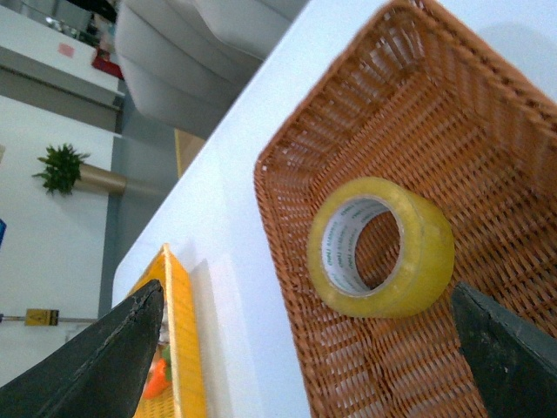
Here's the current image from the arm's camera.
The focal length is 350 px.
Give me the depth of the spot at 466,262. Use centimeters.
I'd say 26.2 centimeters.
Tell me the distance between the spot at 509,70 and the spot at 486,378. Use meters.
The distance is about 0.197 meters.
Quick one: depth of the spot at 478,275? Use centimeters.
I'd estimate 25.2 centimeters.
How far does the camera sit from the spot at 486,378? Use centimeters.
Close to 8.5 centimeters.
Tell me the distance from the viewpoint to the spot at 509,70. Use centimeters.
Roughly 20.7 centimeters from the viewpoint.
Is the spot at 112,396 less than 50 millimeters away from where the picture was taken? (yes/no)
No.
